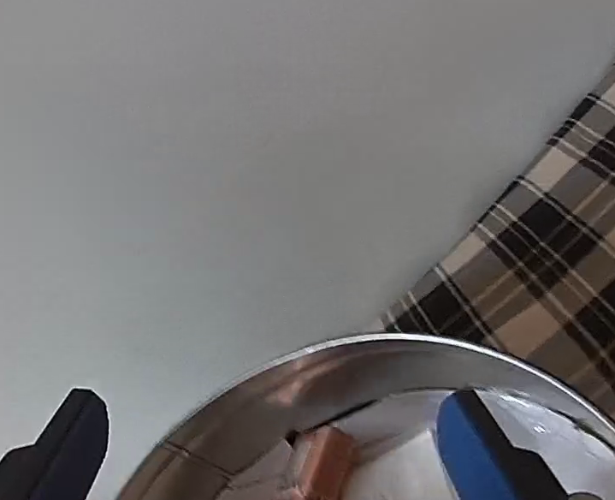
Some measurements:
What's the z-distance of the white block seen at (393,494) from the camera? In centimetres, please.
18.6 centimetres
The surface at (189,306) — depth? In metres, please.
0.277 metres
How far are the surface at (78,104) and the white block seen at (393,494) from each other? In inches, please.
8.3 inches
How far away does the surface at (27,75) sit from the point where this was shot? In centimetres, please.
20.0 centimetres
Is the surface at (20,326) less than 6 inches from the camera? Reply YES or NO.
NO
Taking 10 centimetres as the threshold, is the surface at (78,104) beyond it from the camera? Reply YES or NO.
YES
